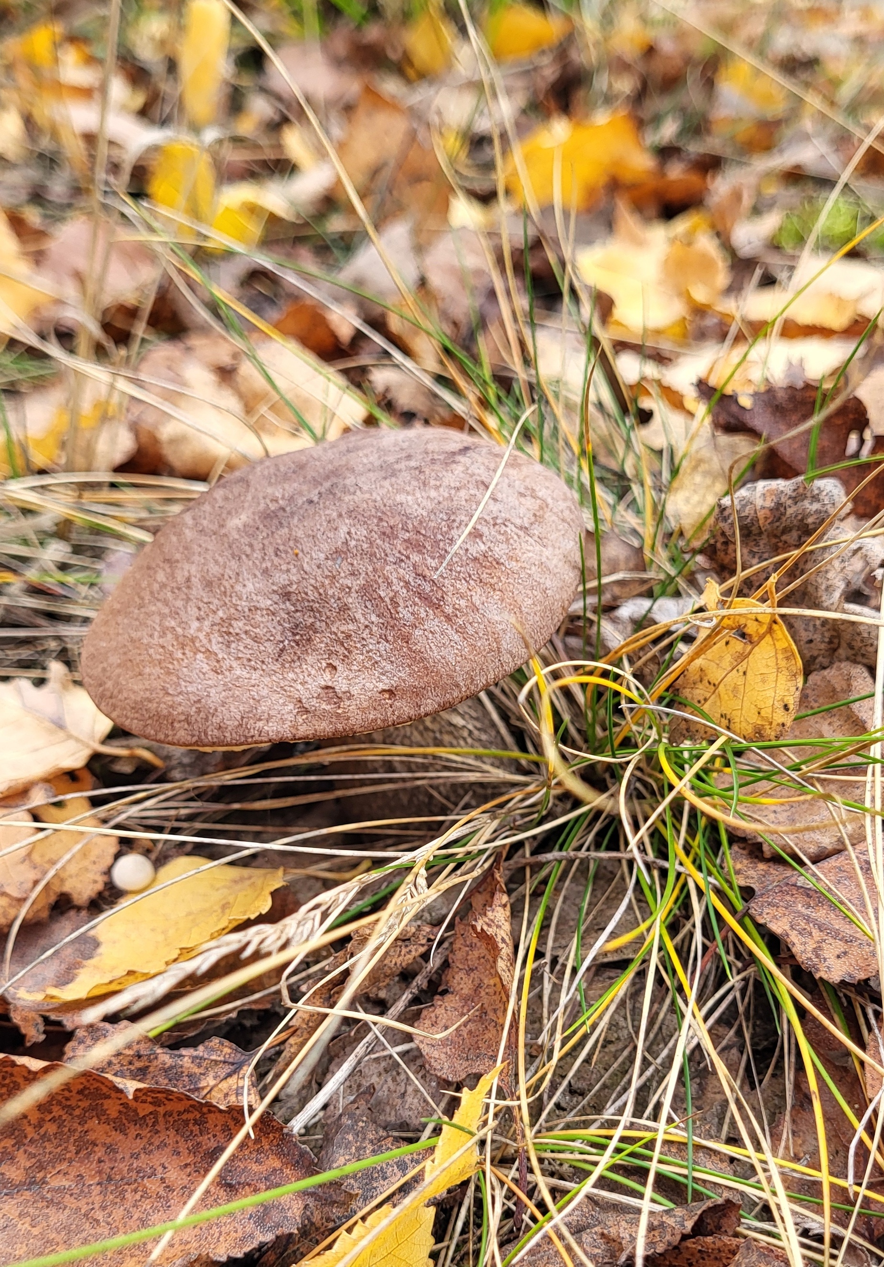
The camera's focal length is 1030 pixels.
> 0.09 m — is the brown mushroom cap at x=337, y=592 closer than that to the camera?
No
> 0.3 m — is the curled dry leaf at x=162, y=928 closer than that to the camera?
Yes
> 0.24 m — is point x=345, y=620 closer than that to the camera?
Yes
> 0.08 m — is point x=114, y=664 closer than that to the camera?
No
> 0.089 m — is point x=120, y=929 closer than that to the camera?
No
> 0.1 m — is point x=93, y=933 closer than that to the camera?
No
